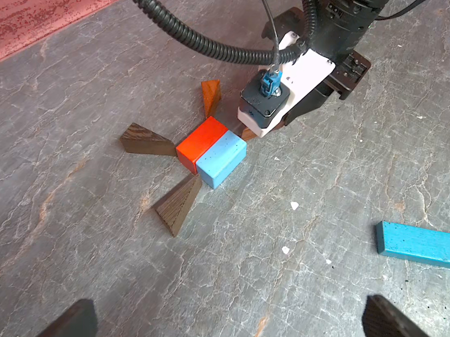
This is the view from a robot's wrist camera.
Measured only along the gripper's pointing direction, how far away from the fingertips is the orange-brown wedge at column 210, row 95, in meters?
Something like 0.287 m.
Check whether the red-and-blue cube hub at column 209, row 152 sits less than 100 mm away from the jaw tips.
No
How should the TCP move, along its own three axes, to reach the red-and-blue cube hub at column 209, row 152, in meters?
Shift 0.023 m to the left, 0.049 m down and 0.217 m forward.
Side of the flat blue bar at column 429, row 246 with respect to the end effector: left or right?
My answer: right.
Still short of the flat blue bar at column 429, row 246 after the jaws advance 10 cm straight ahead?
Yes
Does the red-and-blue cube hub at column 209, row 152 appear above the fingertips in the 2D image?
Yes.
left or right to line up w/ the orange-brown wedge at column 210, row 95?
Easy: left.
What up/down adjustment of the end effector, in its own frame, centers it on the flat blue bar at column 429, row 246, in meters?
The TCP, moving up or down in the tool frame to center on the flat blue bar at column 429, row 246, needs to go 0.110 m down.
